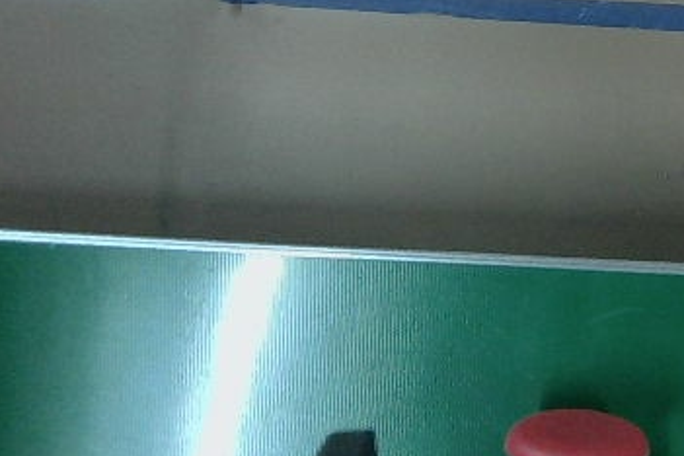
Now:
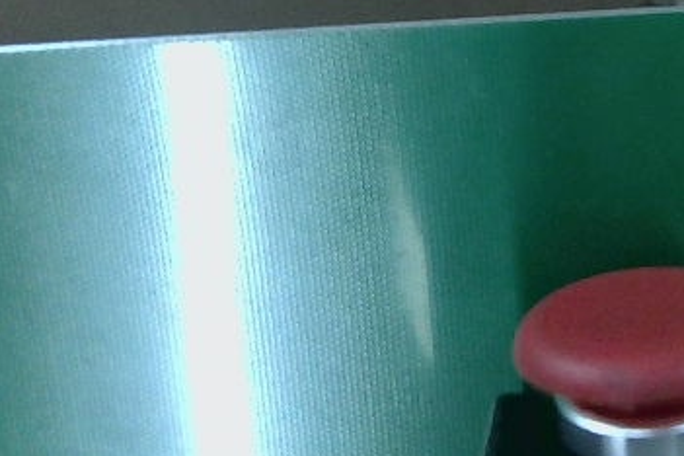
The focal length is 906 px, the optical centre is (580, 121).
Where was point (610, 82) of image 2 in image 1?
out of view
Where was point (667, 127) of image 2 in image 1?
out of view
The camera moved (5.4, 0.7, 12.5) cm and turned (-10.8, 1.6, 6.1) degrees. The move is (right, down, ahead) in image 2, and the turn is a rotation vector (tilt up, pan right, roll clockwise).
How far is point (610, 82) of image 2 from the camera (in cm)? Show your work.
Match in image 1: out of view, so can't triangulate
Depth ≈ 15.2 cm
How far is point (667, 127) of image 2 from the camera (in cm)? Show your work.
Match in image 1: out of view, so can't triangulate
Depth ≈ 15.3 cm
